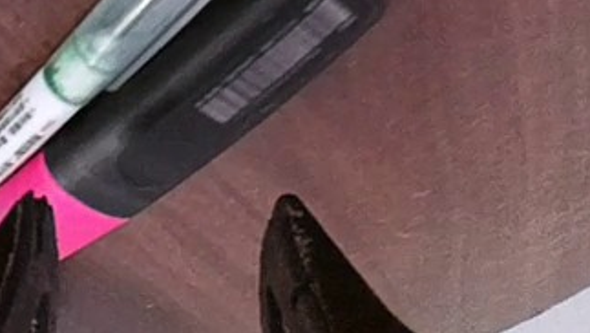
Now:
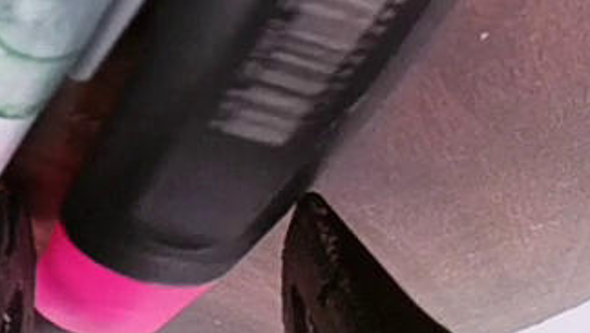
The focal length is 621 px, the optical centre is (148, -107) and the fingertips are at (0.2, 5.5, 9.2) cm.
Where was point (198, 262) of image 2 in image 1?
[138, 197]
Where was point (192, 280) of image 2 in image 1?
[125, 211]
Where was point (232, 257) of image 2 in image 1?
[159, 195]
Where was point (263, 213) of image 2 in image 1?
[194, 166]
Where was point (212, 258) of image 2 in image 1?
[149, 195]
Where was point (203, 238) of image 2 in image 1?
[151, 180]
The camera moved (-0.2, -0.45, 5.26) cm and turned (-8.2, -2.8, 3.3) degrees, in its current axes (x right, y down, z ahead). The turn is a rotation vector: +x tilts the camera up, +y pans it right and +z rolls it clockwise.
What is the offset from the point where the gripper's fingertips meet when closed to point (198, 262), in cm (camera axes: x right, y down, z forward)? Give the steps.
In image 1: (138, 197)
Lens distortion: large, but it has little effect on this depth
Corrected for the turn = (138, 197) rotated by (8.2, 2.8, -3.3) degrees = (182, 93)
Parallax in y = 93 - 262 = -169 px
Pixels from centre = 93 - (-107) = 200 px
Depth = (focal length * move down - pixels from centre * move ahead) / parallax = (621 * (-0.45) - 200 * 5.26) / (-169) = (-279.45 - 1052) / (-169) = -1331.45 / (-169) = 7.9 cm
Right of the camera ~ 0.7 cm
Down from the camera ~ 5.3 cm
From the fingertips = (right, down, depth) - fingertips = (0.7, 5.3, 7.9) - (0.2, 5.5, 9.2) = (0.5, -0.2, -1.3) cm
Would the fingertips close on that exact spot? yes
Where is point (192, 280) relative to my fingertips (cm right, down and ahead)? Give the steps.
In image 1: (125, 211)
Lens distortion: large, but it has little effect on this depth
Corrected for the turn = (125, 211) rotated by (8.2, 2.8, -3.3) degrees = (171, 106)
Parallax in y = 106 - 280 = -174 px
Pixels from centre = 106 - (-107) = 213 px
Depth = (focal length * move down - pixels from centre * move ahead) / parallax = (621 * (-0.45) - 213 * 5.26) / (-174) = (-279.45 - 1120.38) / (-174) = -1399.83 / (-174) = 8.0 cm
Right of the camera ~ 0.7 cm
Down from the camera ~ 5.8 cm
From the fingertips = (right, down, depth) - fingertips = (0.7, 5.8, 8.0) - (0.2, 5.5, 9.2) = (0.5, 0.3, -1.2) cm
Would the fingertips close on that exact spot? yes
